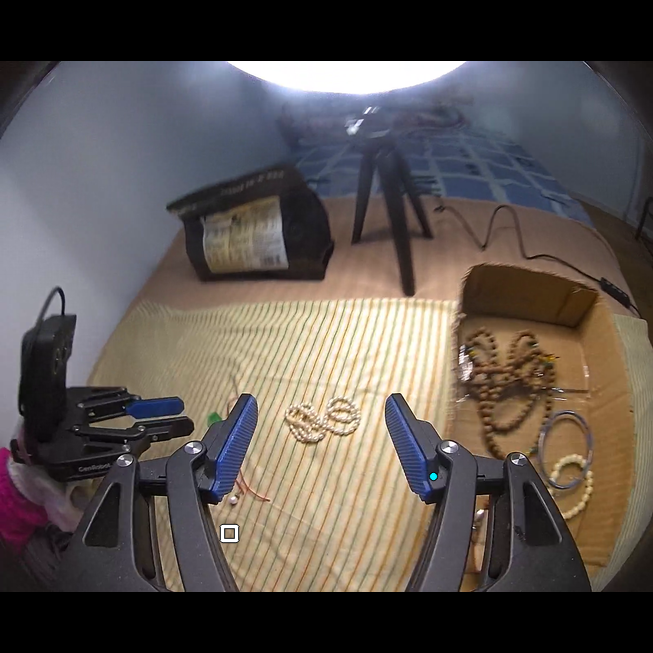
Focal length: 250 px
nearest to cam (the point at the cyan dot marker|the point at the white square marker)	The point at the cyan dot marker
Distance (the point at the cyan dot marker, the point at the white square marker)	207mm
